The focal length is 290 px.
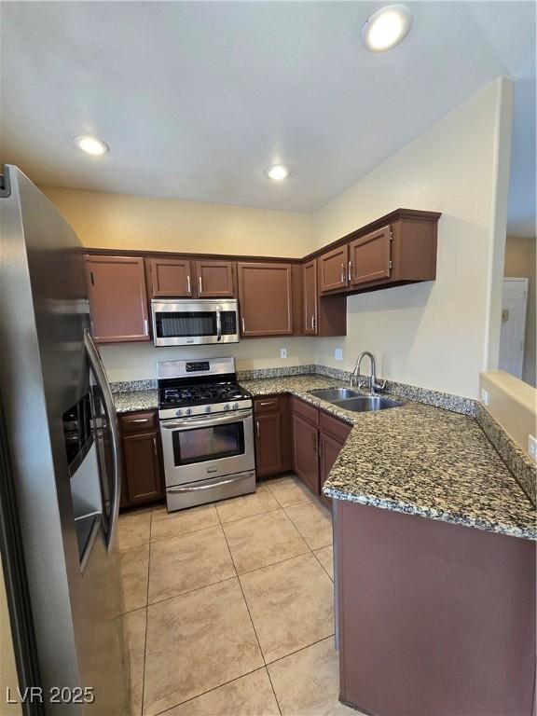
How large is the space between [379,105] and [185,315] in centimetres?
204

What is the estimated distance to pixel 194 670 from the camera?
4.38 ft

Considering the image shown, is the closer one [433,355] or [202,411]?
[433,355]

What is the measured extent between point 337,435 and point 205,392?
50.1 inches

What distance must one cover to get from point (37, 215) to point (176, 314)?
2013 mm

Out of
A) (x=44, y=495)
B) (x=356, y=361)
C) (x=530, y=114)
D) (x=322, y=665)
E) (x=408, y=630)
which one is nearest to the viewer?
(x=44, y=495)

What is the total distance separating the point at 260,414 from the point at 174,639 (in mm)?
1617

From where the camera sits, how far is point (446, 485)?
1046mm

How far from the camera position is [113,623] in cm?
106

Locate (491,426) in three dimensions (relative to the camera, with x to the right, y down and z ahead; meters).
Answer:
(1.10, 0.34, 1.45)

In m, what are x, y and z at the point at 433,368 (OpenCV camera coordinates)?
(1.14, 0.07, 2.04)

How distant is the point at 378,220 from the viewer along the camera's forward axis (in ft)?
6.40

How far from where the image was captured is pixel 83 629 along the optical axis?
2.41 feet

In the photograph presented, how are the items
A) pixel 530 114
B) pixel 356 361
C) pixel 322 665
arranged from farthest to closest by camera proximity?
pixel 356 361, pixel 530 114, pixel 322 665

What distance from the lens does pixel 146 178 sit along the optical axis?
2.49 m

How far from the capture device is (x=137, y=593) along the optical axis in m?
1.74

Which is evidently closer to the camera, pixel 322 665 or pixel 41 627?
pixel 41 627

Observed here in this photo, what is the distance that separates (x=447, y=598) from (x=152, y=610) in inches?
60.2

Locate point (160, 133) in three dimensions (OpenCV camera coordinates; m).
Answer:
(-0.70, -1.47, 1.92)

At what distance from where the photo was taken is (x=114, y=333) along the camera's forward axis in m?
2.58

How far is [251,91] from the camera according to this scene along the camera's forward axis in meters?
1.59

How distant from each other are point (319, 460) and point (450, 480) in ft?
4.70
